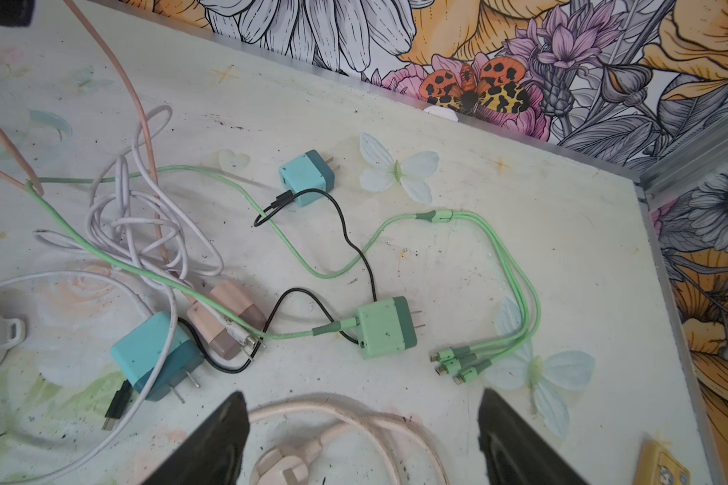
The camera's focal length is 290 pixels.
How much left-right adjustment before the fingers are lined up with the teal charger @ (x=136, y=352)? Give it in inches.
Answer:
6.2in to the left
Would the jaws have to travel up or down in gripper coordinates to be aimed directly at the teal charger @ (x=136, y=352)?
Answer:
down
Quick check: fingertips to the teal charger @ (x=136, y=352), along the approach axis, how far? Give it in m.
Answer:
0.089m
